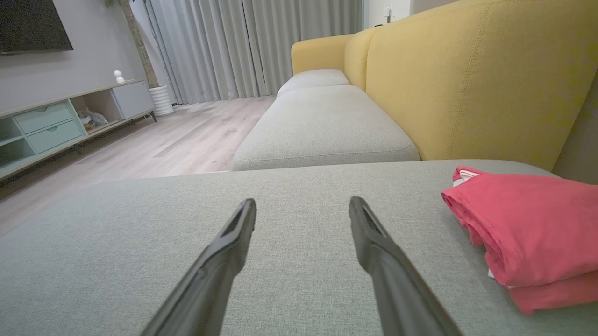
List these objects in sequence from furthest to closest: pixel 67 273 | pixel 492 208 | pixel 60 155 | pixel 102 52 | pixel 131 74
pixel 131 74 → pixel 102 52 → pixel 60 155 → pixel 67 273 → pixel 492 208

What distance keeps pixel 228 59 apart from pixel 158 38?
1049mm

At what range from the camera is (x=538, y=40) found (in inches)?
16.49

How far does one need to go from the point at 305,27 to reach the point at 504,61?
3.390m

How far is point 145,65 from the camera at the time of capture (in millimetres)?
2866

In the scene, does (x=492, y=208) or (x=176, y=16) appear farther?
(x=176, y=16)

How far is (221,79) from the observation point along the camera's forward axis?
3.545 m

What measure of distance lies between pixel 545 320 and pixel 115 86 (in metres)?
3.092

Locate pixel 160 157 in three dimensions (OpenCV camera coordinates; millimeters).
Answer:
(-1044, -218, 1711)

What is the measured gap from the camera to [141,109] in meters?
2.584

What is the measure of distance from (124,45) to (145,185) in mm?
3326

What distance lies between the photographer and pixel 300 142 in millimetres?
683

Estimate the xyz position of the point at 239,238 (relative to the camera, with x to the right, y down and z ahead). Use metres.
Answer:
(-0.022, 0.019, 0.085)

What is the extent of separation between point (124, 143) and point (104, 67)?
1.051 m

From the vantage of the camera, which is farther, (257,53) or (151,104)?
(257,53)

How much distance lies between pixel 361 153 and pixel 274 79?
3.346 m

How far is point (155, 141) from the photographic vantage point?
83.46 inches

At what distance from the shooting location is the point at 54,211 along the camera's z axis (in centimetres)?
46.5

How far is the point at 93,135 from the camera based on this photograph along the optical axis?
6.530 feet

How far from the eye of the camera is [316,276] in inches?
9.70

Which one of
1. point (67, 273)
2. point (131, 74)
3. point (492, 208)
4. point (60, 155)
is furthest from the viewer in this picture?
point (131, 74)

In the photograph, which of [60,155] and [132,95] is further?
[132,95]

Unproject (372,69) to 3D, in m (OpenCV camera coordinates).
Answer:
(0.418, -0.674, 1.311)
